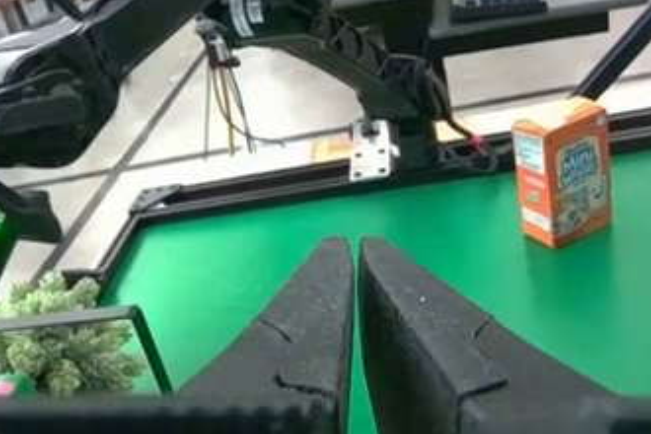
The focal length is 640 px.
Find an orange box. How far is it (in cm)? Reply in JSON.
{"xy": [563, 133], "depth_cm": 55.8}
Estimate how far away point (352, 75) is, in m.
0.636
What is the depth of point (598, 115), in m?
0.568
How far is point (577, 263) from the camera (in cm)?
57.5
